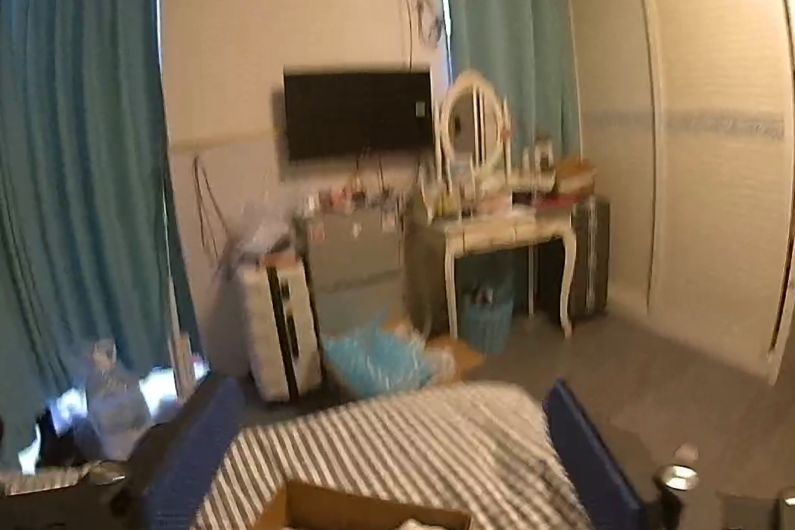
<question>I'd like to know the width of the black TV located at [363, 110]. Use cm. Answer in JSON.</question>
<answer>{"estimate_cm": 42}</answer>
<question>Okay, the black TV located at [363, 110] versus the cardboard box located at [363, 519]: which one's closer to the camera? Answer in JSON.</question>
<answer>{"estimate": "cardboard box"}</answer>
